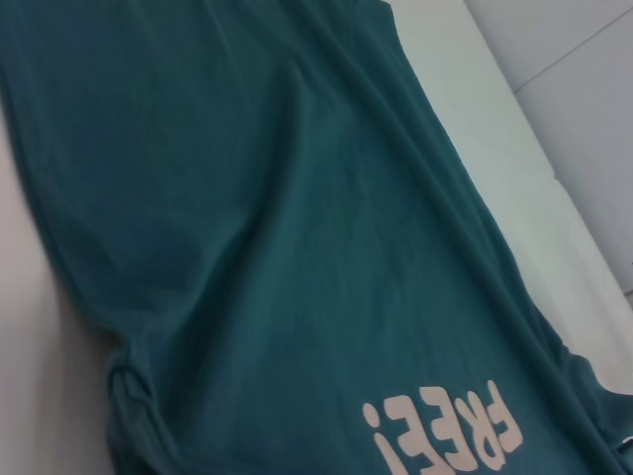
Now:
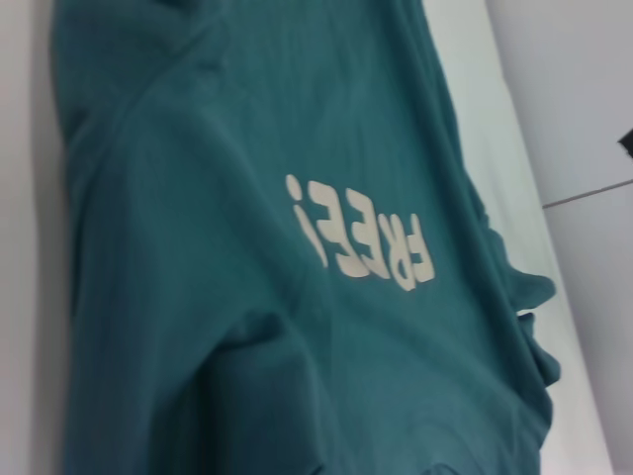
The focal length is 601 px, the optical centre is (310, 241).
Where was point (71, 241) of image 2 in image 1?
out of view
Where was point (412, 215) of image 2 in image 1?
[488, 382]
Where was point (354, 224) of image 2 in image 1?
[433, 422]
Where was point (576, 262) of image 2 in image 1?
out of view
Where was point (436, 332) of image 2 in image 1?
out of view
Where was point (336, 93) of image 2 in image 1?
[392, 296]
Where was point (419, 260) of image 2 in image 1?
[504, 428]
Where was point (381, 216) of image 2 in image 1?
[457, 400]
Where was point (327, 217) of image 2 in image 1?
[406, 429]
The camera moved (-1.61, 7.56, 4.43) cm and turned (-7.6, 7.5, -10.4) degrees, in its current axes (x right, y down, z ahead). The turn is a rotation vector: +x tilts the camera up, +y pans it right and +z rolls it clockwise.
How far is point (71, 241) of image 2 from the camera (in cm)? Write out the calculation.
Match in image 1: out of view, so can't triangulate
Depth ≈ 17.3 cm
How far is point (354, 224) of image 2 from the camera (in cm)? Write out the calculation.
Match in image 1: (433, 422)
Lens distortion: small
Without the rotation = (433, 422) rotated by (7.6, -7.5, 10.4) degrees = (325, 347)
Shift in y = 347 - 224 = 123 px
Pixels from centre = 347 - 241 = 106 px
Depth = (focal length * move down - pixels from centre * move ahead) / shift = (601 * 7.56 - 106 * 4.43) / 123 = (4543.56 - 469.58) / 123 = 4073.98 / 123 = 33.1 cm
